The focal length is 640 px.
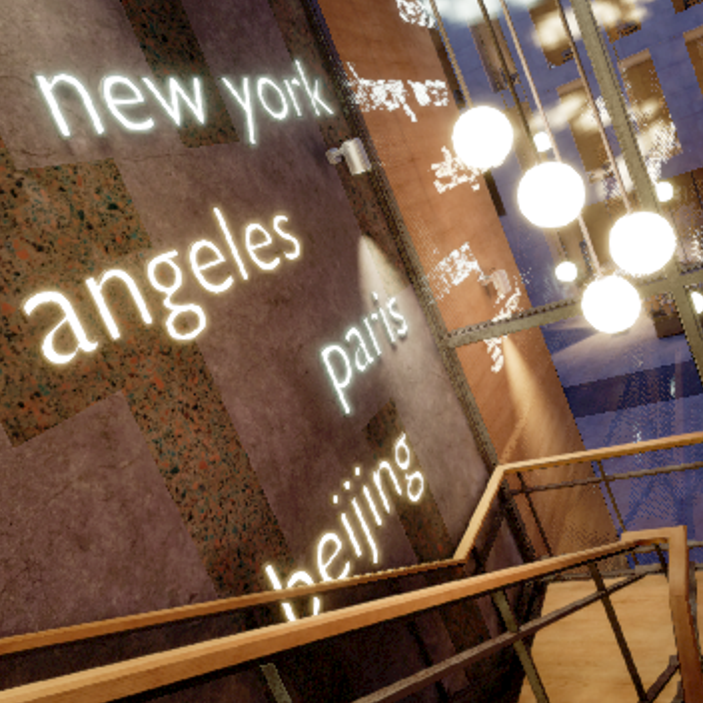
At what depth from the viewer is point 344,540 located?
3930mm

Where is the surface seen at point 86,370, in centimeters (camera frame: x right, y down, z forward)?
(-107, 6, 279)

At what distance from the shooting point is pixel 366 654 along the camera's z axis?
3.87m

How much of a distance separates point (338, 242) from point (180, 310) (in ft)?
5.42

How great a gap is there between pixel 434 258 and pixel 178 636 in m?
3.93

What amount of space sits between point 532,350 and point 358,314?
3.74 metres

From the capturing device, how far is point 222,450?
331cm

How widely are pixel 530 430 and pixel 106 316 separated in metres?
5.13

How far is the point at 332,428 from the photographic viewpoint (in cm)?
407

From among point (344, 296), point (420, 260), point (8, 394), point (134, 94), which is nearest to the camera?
point (8, 394)

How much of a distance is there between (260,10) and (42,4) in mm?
1862

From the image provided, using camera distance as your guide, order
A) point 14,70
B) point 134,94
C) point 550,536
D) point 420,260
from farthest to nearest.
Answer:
1. point 550,536
2. point 420,260
3. point 134,94
4. point 14,70

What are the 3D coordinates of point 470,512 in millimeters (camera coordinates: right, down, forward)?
(991, 1277, 5325)

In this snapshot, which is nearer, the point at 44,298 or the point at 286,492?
the point at 44,298

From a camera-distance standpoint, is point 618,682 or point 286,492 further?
point 618,682

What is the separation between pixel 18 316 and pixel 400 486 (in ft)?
9.01

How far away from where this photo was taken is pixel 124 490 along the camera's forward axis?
2.83 meters

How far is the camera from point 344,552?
3906 millimetres

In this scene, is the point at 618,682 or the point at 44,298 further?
the point at 618,682

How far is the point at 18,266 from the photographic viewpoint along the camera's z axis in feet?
8.66

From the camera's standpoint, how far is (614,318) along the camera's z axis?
208cm

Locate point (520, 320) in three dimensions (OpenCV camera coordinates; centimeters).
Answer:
(139, -27, 510)

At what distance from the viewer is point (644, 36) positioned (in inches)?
694
